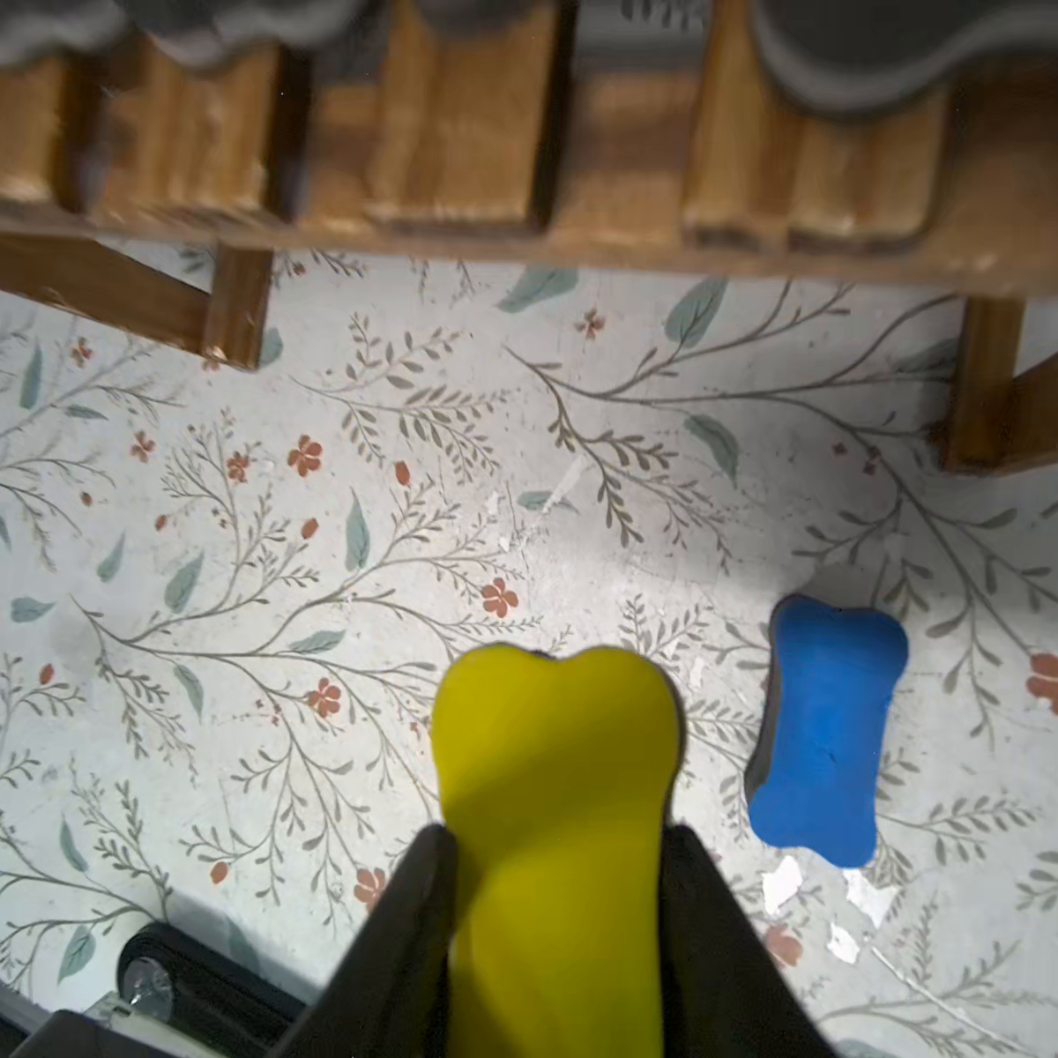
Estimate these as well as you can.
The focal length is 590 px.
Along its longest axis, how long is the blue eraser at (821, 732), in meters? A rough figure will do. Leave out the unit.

0.07

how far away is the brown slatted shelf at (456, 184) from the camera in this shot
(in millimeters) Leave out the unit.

70

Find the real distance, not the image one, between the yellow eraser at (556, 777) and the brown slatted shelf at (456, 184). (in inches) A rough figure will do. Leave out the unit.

3

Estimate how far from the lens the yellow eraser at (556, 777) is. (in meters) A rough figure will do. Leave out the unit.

0.09

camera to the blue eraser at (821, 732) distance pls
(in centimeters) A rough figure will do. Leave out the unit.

18

